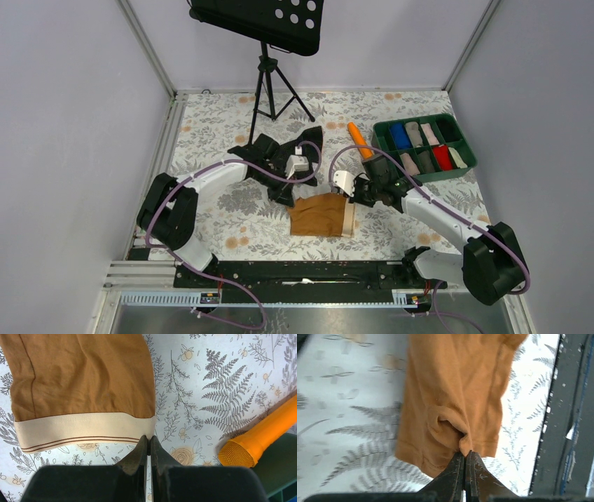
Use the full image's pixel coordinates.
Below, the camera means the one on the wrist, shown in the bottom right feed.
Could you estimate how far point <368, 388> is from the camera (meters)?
The range from the camera to point <368, 388> is 0.193m.
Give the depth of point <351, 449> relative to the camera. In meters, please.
The photo places point <351, 449> at a depth of 0.191m.
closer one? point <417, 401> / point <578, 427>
Of the two, point <417, 401> and point <578, 427>, the one nearest the camera is point <417, 401>.
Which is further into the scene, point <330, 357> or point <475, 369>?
Of point <330, 357> and point <475, 369>, the camera is farther from point <475, 369>.
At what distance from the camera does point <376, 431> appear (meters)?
The camera sees point <376, 431> at a depth of 0.198m.
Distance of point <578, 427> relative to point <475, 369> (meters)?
The vector from point <475, 369> to point <578, 427> has a length of 0.190m.
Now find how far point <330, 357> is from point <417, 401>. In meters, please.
The straight-line distance between point <417, 401> and point <330, 357> is 0.076m.
